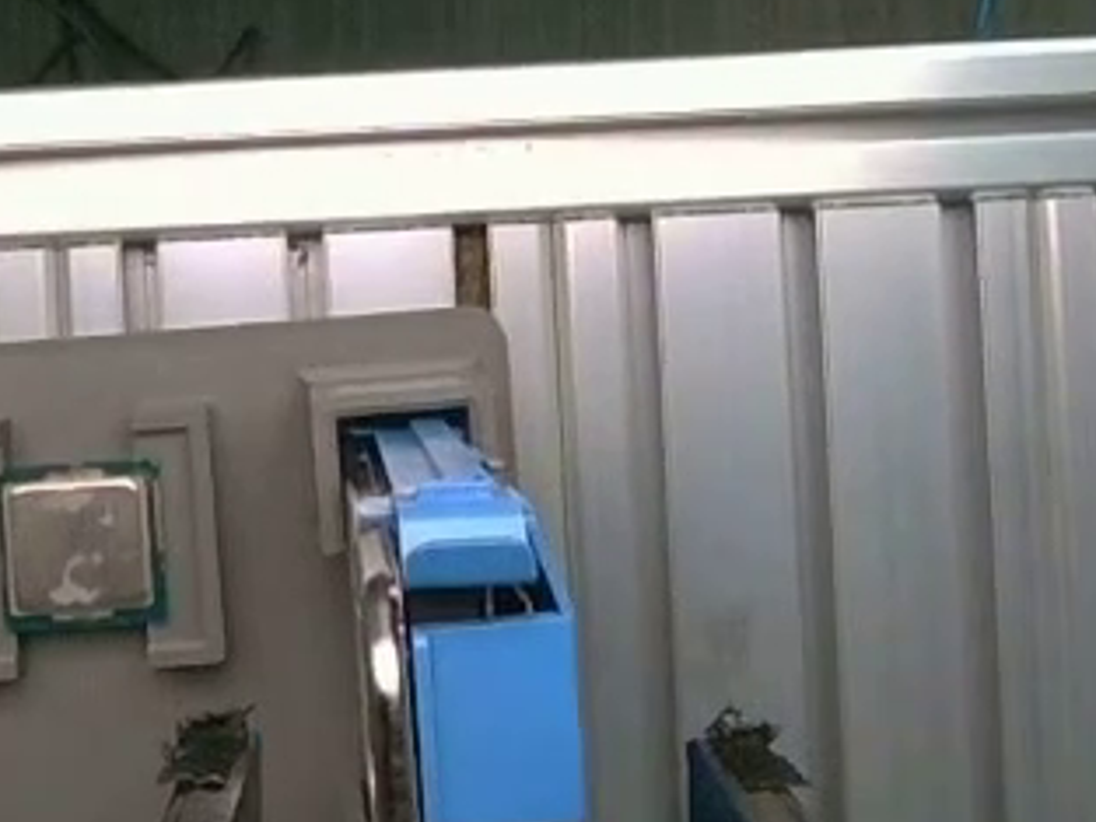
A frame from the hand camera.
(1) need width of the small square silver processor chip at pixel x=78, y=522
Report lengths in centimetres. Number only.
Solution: 3.3
